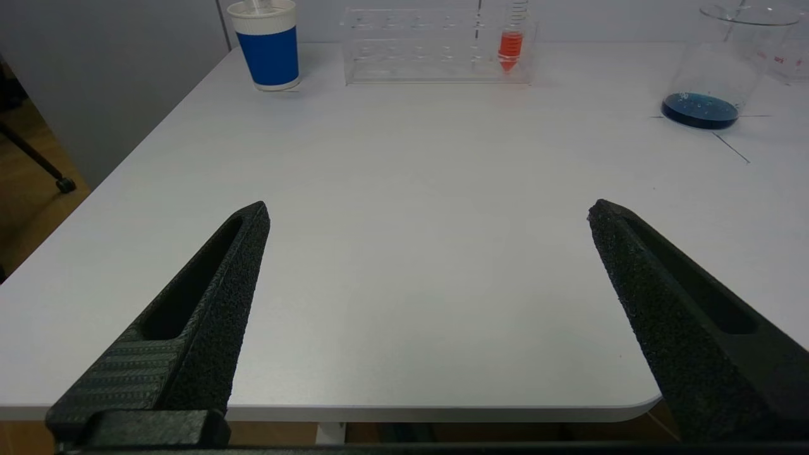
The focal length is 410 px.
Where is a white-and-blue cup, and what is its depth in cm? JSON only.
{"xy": [265, 24], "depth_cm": 45.8}
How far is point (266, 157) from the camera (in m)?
0.392
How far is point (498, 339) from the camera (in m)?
0.238
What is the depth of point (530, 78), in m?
0.535
